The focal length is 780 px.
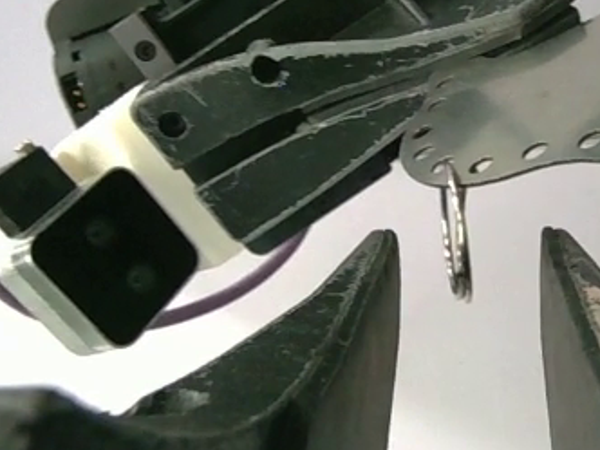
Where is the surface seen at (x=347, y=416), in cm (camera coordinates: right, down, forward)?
(0.6, 2.2, 9.5)

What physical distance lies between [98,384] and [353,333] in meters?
0.922

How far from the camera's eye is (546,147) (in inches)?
4.33

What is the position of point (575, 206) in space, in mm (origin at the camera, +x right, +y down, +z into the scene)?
(368, -22, 1004)

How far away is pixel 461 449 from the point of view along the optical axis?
0.847m

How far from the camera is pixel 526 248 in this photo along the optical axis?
3.224 ft

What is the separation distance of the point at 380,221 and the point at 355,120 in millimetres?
862

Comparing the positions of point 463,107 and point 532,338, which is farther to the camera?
point 532,338

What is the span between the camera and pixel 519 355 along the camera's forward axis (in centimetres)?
89.8

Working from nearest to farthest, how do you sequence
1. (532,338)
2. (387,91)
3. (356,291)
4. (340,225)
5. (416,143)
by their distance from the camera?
(356,291) → (416,143) → (387,91) → (532,338) → (340,225)

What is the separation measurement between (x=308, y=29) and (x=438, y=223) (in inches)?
32.89

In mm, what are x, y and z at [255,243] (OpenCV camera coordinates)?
(-11, 5, 237)

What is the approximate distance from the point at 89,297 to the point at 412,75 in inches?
4.64

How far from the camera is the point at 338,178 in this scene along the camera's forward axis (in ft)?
0.697

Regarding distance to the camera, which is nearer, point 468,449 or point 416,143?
point 416,143

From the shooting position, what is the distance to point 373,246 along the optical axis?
0.140 m

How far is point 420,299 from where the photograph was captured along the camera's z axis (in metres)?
0.970

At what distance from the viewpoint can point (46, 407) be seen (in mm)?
40

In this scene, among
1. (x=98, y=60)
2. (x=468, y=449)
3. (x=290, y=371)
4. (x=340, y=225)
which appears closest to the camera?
(x=290, y=371)

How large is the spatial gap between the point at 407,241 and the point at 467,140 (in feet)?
2.955

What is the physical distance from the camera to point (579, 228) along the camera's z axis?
0.984 m

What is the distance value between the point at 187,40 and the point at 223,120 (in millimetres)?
36

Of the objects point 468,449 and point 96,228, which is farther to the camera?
point 468,449
